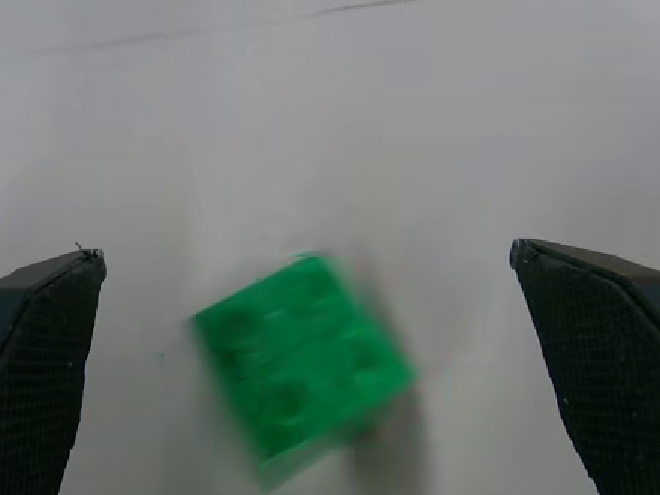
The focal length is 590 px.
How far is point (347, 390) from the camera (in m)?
0.117
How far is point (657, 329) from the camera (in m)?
0.066
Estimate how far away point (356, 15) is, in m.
0.228
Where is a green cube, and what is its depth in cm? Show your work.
Pixel: (305, 363)
Edge pixels: (229, 402), (377, 323)
Apparent span = √((377 − 229)² + (402 − 323)²) = 168 px
Actual span ≈ 3.5 cm
Depth = focal length × actual span / apparent span = 590 × 3.5 / 168 = 12.3 cm
